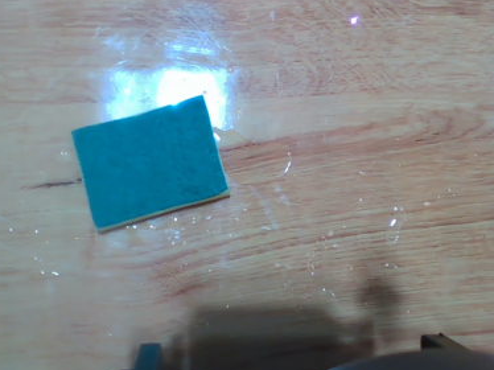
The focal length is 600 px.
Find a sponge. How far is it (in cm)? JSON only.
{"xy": [152, 168], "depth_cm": 40.2}
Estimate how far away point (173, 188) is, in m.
0.40
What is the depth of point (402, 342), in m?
0.43
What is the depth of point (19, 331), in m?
0.43
